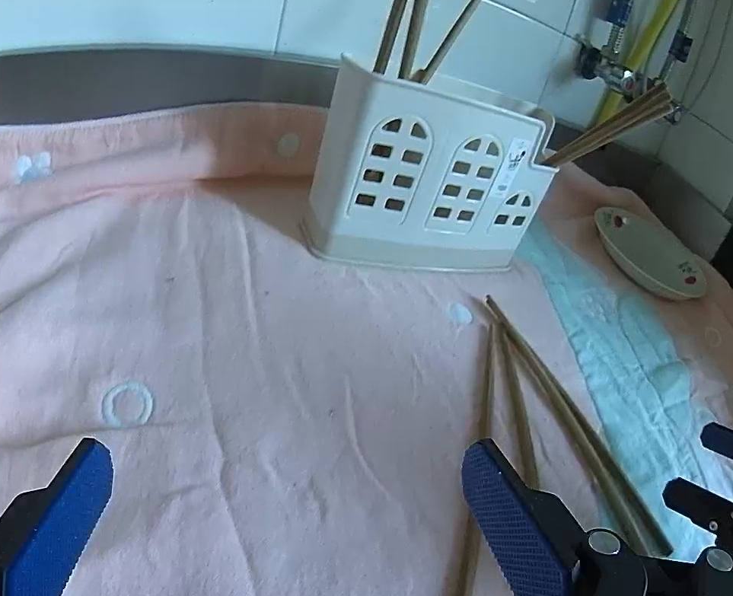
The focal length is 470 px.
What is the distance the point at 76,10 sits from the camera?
277 millimetres

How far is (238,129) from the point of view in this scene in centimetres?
36.8

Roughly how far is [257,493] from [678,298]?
20.89 inches

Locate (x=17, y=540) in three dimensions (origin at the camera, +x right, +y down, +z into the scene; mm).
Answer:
(-59, 43, 57)

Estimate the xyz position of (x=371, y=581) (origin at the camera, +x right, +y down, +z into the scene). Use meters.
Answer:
(0.007, 0.121, 0.176)

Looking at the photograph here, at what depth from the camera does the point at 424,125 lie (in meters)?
0.292

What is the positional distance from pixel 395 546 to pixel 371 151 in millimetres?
233

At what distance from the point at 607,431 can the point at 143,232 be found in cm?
36.2

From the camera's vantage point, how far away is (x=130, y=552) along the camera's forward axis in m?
0.150

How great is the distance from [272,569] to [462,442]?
12.9 cm

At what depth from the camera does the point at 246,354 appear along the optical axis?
0.253 meters

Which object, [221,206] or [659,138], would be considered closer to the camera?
[221,206]

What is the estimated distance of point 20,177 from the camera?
297 millimetres

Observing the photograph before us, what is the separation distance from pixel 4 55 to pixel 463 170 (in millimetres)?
380

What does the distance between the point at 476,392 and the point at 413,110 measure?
7.13 inches

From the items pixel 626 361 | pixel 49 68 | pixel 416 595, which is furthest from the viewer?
pixel 626 361

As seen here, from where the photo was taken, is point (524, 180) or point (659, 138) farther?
point (659, 138)

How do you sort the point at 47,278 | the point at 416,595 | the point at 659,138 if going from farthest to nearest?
the point at 659,138
the point at 47,278
the point at 416,595

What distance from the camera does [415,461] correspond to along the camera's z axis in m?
0.233

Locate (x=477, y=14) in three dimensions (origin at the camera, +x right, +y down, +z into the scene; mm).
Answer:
(128, -294, 418)

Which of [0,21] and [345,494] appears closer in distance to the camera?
[345,494]

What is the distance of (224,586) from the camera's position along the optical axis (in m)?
0.154

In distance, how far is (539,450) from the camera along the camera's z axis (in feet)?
0.869
